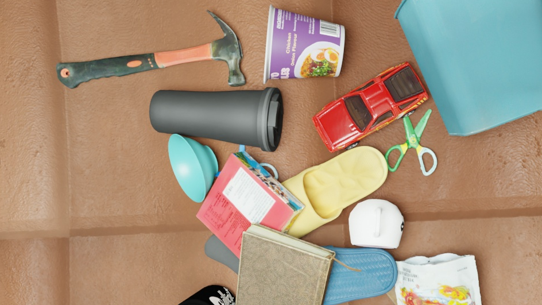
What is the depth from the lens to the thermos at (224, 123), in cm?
88.3
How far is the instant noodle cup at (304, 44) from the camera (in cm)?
86.2
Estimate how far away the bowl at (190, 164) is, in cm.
89.7
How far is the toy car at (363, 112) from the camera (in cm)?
88.0
